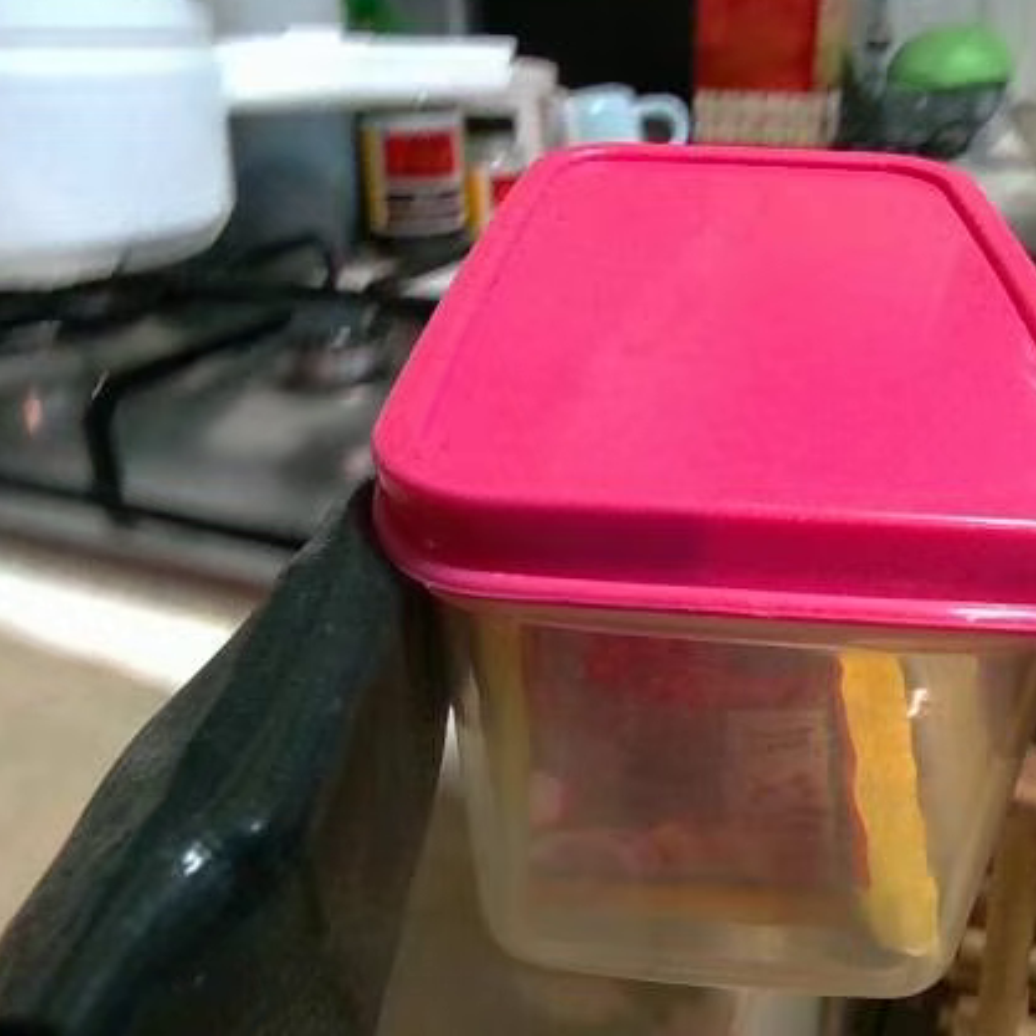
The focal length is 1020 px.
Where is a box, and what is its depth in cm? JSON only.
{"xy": [766, 488], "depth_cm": 7.1}
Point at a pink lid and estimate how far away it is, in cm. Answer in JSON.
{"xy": [739, 383], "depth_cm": 8.7}
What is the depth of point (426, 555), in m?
0.07
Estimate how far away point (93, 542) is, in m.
0.28
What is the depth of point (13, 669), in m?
0.24
